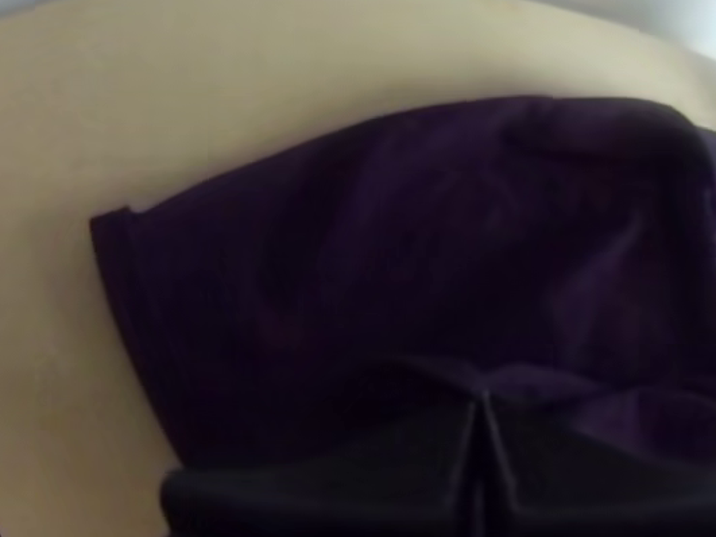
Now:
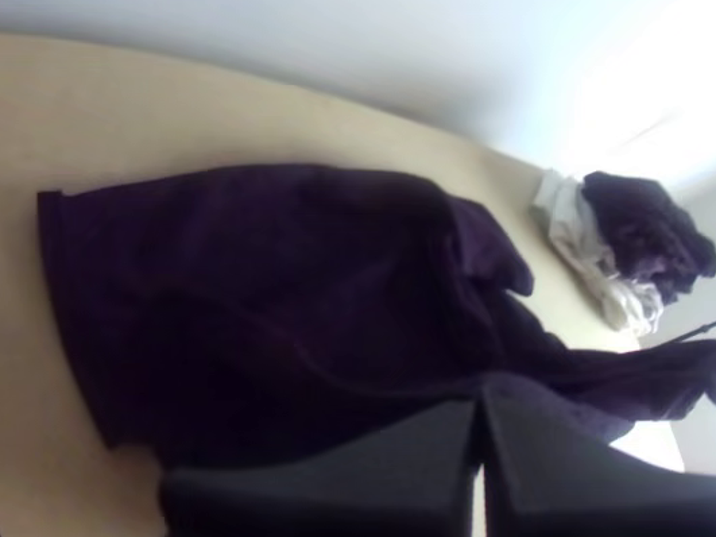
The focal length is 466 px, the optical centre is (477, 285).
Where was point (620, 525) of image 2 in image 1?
on the gripper
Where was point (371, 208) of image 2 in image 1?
[603, 153]
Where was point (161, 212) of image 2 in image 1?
[295, 200]
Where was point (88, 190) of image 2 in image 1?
[172, 195]
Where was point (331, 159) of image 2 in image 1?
[532, 83]
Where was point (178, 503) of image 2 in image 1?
on the gripper
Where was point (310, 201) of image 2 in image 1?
[522, 152]
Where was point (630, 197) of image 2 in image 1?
out of view
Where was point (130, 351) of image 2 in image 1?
[274, 428]
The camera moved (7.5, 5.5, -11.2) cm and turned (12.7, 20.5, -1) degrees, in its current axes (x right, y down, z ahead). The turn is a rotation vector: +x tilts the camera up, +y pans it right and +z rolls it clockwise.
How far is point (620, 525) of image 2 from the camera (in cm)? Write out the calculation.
In image 1: it moves with the camera, so can't triangulate
Estimated depth ≈ 3.9 cm
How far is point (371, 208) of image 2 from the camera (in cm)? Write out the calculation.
In image 1: (603, 153)
Lens distortion: too large to triangulate
Estimated depth ≈ 43.6 cm
